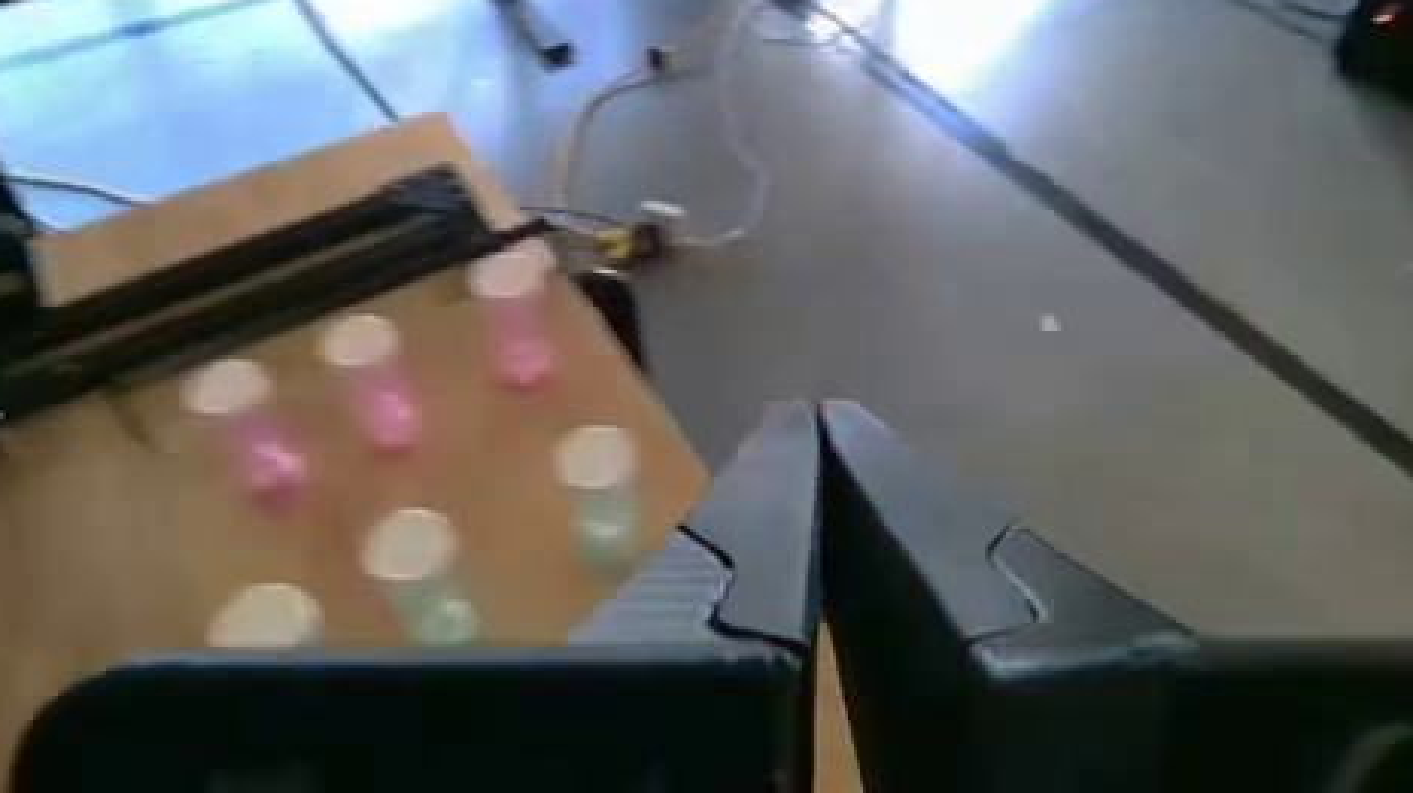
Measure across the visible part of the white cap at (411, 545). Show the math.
Real size: about 3.0 cm
Opposite edges: (363, 545), (457, 545)
Apparent size = 457 - 363 = 94 px
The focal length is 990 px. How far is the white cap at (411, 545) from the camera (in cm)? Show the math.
Depth = focal length * real size / apparent size = 990 * 3.0 / 94 = 31.6 cm
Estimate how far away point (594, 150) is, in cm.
223.5
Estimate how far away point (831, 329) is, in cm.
182.8
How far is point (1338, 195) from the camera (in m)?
2.096
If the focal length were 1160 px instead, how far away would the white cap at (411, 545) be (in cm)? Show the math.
Depth = focal length * real size / apparent size = 1160 * 3.0 / 94 = 37.0 cm
